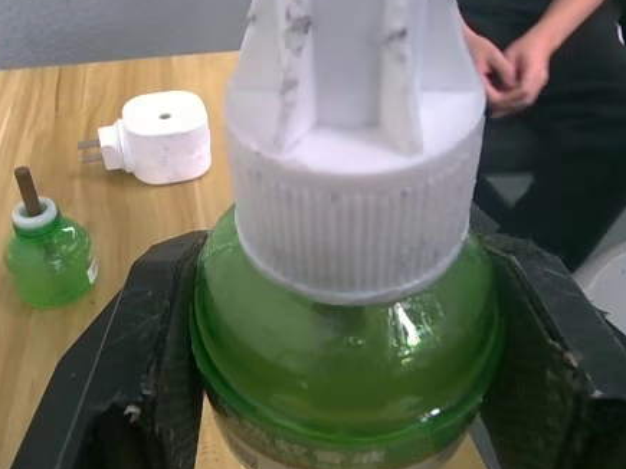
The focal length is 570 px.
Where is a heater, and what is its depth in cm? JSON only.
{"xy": [157, 140], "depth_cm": 34.3}
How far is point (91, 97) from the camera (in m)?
0.448
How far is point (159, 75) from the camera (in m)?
0.477
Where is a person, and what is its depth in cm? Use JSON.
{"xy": [559, 53], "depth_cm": 89.5}
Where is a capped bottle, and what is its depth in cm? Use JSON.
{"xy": [346, 341], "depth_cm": 6.3}
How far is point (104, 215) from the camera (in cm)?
33.4
